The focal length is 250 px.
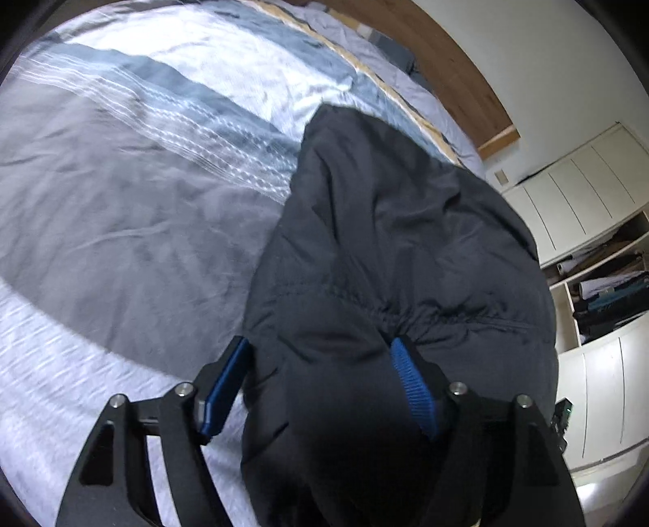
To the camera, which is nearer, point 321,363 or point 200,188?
point 321,363

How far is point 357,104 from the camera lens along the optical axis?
425 mm

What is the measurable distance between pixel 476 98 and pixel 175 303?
1803 mm

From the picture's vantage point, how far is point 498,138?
123.6cm

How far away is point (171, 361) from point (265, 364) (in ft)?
0.17

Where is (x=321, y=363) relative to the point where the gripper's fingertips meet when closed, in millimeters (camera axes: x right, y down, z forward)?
(0, 4, -28)

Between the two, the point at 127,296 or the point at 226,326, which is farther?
the point at 226,326

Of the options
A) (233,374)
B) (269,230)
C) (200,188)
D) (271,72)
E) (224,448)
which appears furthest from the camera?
(271,72)

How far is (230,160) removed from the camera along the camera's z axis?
7.03 inches

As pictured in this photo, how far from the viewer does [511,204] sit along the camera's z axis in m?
1.62

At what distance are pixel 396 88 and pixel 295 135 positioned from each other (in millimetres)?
990

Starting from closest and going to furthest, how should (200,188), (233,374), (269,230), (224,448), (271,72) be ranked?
(233,374)
(224,448)
(200,188)
(269,230)
(271,72)

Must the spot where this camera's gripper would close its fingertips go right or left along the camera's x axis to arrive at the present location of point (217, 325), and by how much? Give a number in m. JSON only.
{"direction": "left", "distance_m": 0.059}

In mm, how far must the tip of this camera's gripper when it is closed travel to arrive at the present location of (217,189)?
125

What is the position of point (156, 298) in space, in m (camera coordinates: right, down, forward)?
(-0.089, 0.014, 0.113)

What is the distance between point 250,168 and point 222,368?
0.17 metres

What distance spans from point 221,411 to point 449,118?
1478 millimetres

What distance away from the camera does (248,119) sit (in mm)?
210

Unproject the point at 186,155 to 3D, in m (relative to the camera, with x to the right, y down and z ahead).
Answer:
(-0.102, -0.089, 0.153)

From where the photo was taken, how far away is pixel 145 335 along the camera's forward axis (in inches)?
4.01

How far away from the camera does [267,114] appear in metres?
0.23

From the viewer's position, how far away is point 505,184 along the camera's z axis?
1609mm

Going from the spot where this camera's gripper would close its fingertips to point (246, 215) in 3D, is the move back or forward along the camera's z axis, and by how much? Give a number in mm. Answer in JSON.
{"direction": "forward", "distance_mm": 40}

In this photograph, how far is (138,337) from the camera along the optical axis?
0.10 metres

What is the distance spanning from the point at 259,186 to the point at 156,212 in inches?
3.43

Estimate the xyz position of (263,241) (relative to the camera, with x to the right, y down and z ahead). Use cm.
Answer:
(-4.1, -2.2, 17.2)

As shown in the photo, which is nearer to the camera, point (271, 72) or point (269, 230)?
point (269, 230)
